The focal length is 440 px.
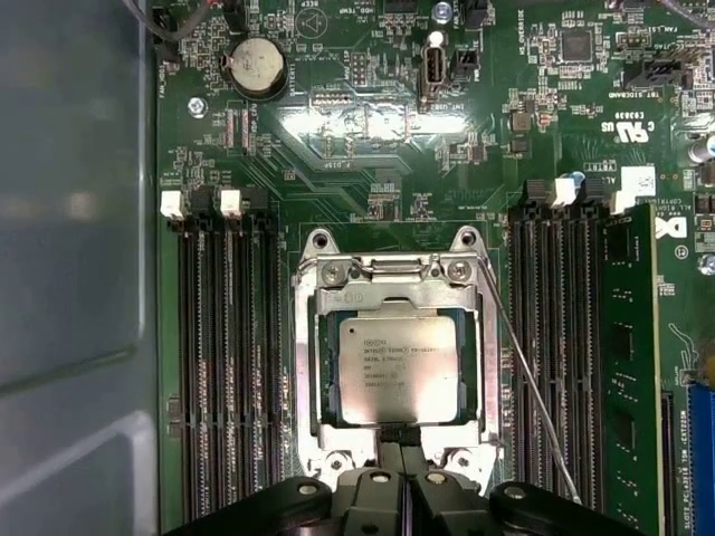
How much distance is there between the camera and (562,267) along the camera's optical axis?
164 mm

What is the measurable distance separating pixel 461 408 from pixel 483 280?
0.047m

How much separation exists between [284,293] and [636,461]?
0.132 metres

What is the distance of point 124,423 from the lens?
0.149m

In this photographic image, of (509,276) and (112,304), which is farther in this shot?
(509,276)

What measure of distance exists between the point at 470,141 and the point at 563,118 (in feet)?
0.121

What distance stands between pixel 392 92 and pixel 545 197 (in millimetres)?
69

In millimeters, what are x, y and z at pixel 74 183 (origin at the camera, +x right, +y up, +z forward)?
(-80, 26, 124)

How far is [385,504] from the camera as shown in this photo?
0.099 meters

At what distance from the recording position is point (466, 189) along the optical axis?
168mm

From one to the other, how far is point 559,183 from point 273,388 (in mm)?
125

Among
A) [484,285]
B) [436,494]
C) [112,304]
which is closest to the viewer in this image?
[436,494]

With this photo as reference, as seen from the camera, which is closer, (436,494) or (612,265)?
(436,494)

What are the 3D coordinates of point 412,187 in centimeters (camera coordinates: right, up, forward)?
(2.2, 3.4, 16.8)

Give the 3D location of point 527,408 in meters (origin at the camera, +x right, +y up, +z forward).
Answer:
(0.064, -0.049, 0.164)

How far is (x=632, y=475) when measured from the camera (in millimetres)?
145

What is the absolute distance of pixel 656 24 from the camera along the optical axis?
0.170 m

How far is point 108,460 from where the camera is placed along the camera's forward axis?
0.474 feet

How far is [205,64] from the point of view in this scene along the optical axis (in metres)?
0.169

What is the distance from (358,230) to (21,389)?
11.2 centimetres

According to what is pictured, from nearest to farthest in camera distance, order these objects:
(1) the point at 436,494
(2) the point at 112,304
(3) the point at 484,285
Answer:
(1) the point at 436,494, (2) the point at 112,304, (3) the point at 484,285

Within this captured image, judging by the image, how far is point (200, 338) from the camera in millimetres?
166

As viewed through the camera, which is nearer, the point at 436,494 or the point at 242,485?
the point at 436,494
